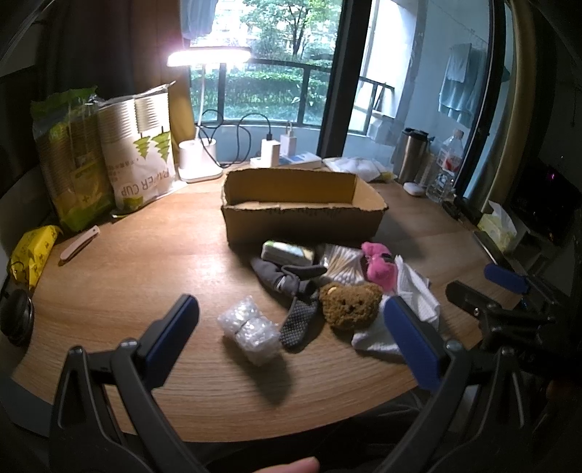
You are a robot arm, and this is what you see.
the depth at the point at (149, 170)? Around 34.1 cm
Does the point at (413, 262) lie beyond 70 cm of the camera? Nope
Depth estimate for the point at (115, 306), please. Around 20.8 cm
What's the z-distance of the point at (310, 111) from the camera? Around 68.3 cm
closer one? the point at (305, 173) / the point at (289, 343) The point at (289, 343)
